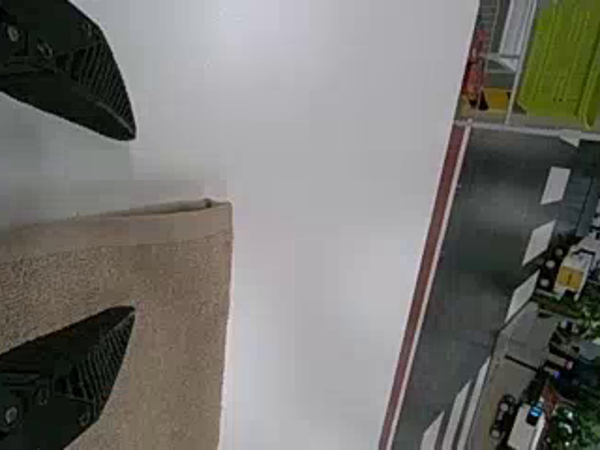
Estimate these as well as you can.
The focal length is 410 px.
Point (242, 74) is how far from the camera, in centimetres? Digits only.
29.4
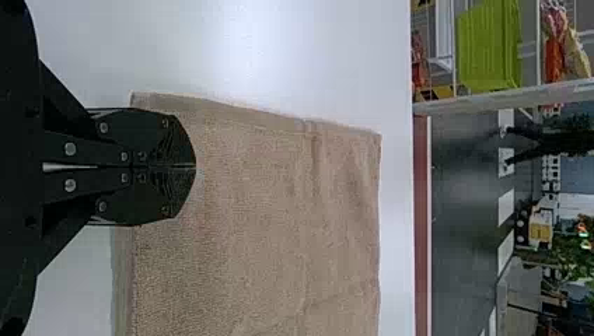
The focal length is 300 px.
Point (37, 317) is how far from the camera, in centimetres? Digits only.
17.1
